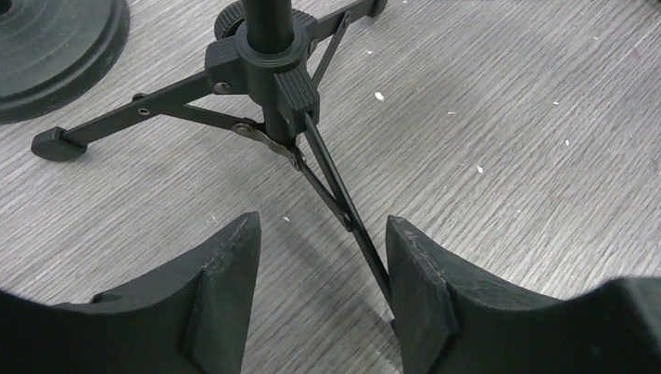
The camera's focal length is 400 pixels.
Query: From this vantage point, how far off is the black tripod microphone stand at (262,56)? Answer in millimeters. Number only.
Result: 125
Query: How far does the spot at (378,364) lie from the point of view of this shot? Answer in millimeters. Number only.
Result: 156
Query: I'm checking: the spot at (286,154) further than 400 mm from the camera? True or false?
Result: False.
Query: Quick one: the spot at (25,306) nearer the lens than the spot at (14,23)? True or false?
Result: True.
